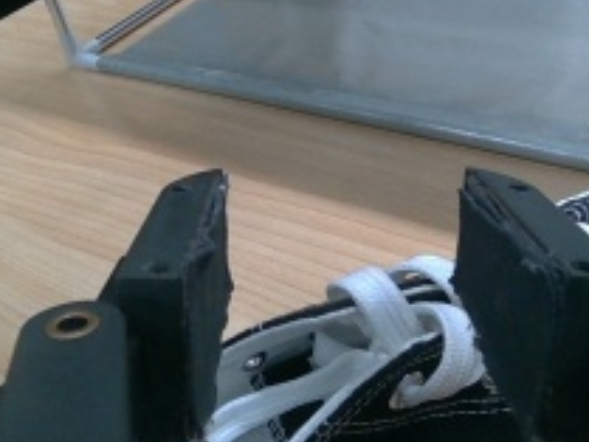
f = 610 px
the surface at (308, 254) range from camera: 27.2 cm.
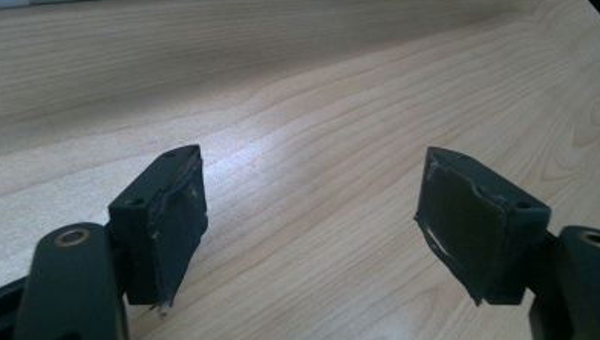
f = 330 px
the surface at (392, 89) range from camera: 21.0 cm.
